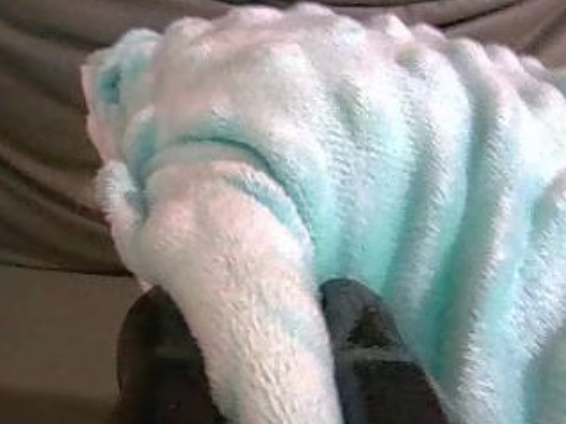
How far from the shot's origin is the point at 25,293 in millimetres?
408

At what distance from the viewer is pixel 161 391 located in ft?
0.211

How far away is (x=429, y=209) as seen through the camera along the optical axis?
108 millimetres

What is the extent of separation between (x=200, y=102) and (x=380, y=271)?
0.036 m

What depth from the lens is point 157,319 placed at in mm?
76

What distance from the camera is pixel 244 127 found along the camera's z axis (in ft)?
0.331

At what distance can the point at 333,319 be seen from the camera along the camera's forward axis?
7.7cm

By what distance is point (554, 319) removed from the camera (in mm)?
101

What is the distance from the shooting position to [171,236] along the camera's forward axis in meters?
0.083

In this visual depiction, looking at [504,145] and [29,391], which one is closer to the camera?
[504,145]

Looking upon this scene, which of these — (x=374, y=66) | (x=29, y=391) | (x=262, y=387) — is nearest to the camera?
(x=262, y=387)

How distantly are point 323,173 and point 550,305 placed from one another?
0.120ft

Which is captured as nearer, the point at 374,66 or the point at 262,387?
the point at 262,387

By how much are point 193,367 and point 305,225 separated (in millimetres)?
35

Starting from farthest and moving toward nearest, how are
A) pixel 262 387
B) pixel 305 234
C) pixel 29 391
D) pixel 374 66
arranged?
pixel 29 391, pixel 374 66, pixel 305 234, pixel 262 387

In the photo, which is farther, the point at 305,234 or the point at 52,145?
the point at 52,145

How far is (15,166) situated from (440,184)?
1.133 feet

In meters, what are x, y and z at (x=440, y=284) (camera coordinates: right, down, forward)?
(0.023, 0.011, 0.106)

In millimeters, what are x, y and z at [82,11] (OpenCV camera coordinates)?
(-103, -103, 370)

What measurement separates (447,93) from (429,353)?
0.043 metres

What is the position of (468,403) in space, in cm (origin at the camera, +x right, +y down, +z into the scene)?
(2.4, 2.4, 9.2)

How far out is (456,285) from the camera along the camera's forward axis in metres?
0.105
